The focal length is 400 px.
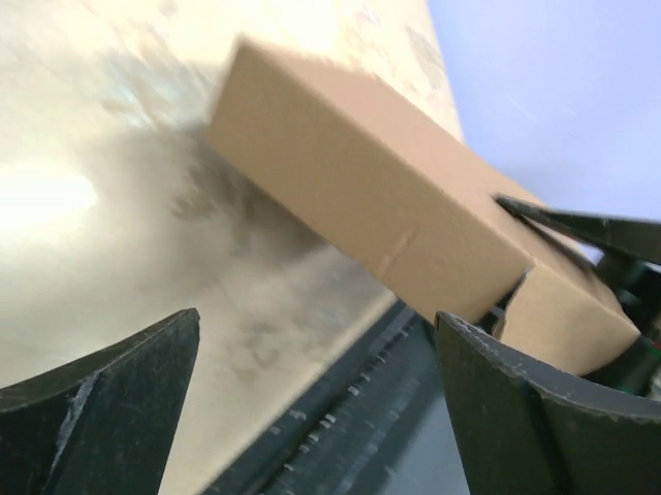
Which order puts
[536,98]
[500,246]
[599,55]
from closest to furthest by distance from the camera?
[500,246]
[599,55]
[536,98]

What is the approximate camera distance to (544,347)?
0.195m

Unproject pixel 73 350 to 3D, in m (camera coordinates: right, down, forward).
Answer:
(-0.153, 0.058, 0.231)

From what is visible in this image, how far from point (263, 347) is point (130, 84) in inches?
8.67

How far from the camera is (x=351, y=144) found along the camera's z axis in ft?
0.645

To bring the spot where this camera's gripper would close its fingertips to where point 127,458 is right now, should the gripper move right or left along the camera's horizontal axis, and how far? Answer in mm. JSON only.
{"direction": "left", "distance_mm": 42}

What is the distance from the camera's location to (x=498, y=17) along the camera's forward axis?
2.237ft

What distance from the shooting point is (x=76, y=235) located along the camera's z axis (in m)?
0.240

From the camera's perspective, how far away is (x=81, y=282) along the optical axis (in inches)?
9.39

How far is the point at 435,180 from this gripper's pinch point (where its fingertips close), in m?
0.093

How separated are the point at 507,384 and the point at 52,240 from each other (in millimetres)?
250

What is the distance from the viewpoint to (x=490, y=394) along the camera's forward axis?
0.310 feet

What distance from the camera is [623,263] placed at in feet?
0.751

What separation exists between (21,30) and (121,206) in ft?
0.368

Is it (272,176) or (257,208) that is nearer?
(272,176)

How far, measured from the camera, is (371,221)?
0.208 metres

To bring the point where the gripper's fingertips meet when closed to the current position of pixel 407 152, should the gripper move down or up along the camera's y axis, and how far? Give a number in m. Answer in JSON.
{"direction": "up", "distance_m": 0.076}

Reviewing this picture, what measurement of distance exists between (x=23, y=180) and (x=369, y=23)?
0.463 meters

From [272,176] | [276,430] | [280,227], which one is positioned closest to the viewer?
[272,176]

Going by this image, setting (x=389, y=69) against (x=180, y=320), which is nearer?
(x=180, y=320)

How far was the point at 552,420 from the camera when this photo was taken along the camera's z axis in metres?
0.068

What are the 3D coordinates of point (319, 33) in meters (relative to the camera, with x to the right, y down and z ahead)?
(-0.020, -0.244, 0.448)

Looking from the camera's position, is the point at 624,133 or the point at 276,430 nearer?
the point at 276,430

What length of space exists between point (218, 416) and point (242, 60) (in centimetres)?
24.0

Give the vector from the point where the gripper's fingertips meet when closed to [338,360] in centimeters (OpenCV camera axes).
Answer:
(0.9, 8.4, 25.1)

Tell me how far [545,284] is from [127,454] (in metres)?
0.176

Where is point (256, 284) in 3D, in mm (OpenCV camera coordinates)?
(-67, 28, 337)
